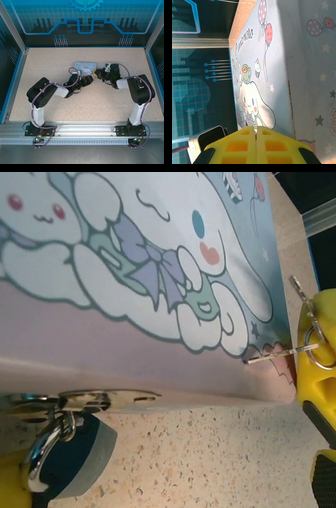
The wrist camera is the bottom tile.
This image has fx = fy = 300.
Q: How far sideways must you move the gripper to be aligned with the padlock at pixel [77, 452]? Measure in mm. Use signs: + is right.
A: -28
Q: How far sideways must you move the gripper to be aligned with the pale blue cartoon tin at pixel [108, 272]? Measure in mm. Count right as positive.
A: -12
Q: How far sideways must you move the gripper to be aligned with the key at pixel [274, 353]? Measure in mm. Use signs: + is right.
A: 30
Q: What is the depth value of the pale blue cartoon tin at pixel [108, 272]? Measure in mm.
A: 49
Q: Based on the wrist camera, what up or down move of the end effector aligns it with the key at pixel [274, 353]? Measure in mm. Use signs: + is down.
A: -30
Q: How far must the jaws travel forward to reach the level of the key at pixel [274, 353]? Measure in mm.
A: 19
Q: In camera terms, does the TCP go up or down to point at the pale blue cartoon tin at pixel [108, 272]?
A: up
